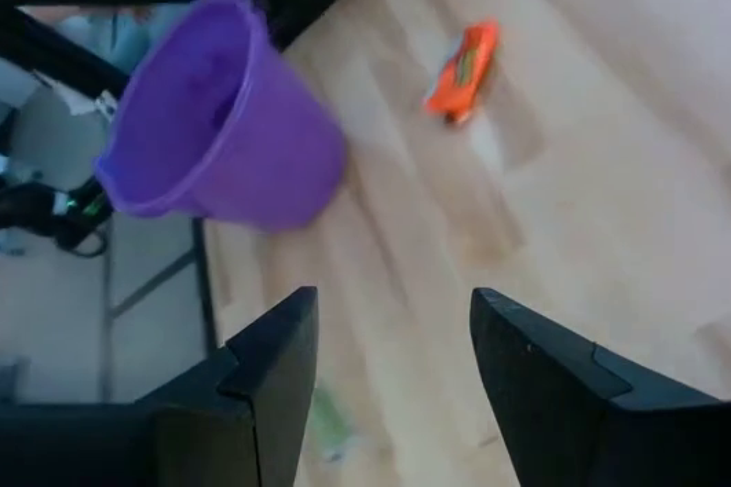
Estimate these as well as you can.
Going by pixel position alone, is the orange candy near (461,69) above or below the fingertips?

above

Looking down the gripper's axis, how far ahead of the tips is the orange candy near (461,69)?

246 millimetres

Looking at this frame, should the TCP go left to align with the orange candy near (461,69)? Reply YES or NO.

NO

